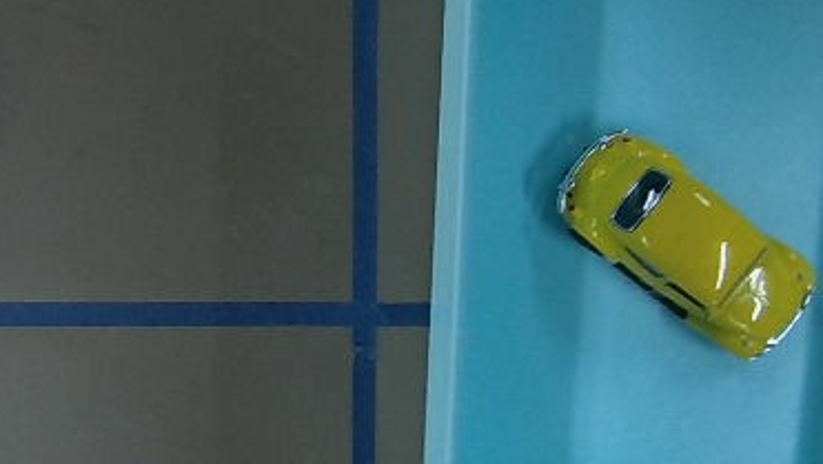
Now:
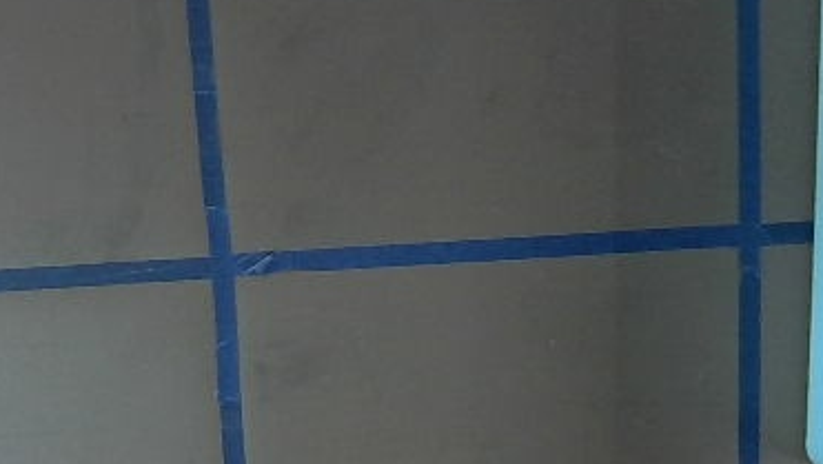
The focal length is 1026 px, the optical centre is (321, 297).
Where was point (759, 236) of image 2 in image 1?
[374, 316]
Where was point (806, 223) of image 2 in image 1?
[423, 304]
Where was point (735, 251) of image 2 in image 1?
[348, 331]
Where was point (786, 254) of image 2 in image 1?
[402, 336]
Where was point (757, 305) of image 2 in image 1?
[373, 390]
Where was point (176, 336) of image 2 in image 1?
out of view
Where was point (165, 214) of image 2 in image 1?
out of view
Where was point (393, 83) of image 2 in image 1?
out of view
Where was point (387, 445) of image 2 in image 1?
out of view
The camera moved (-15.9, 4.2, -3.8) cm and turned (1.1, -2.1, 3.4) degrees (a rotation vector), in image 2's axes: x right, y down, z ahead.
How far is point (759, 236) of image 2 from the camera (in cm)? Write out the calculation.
In image 1: (374, 316)
Lens distortion: small
With the camera's turn undone = (374, 316) rotated by (-1.1, 2.1, -3.4) degrees = (413, 331)
Disparity in x = 413 - 759 = -346 px
Pixels from centre = 413 - 321 = 92 px
Depth = (focal length * move right - pixels from centre * move ahead) / disparity = (1026 * (-15.9) - 92 * (-3.8)) / (-346) = (-16313.4 - (-349.6)) / (-346) = -15963.8 / (-346) = 46.1 cm
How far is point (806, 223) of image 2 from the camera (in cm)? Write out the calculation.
In image 1: (423, 304)
Lens distortion: small
With the camera's turn undone = (423, 304) rotated by (-1.1, 2.1, -3.4) degrees = (462, 317)
Disparity in x = 462 - 806 = -344 px
Pixels from centre = 462 - 321 = 141 px
Depth = (focal length * move right - pixels from centre * move ahead) / disparity = (1026 * (-15.9) - 141 * (-3.8)) / (-344) = (-16313.4 - (-535.8)) / (-344) = -15777.6 / (-344) = 45.9 cm
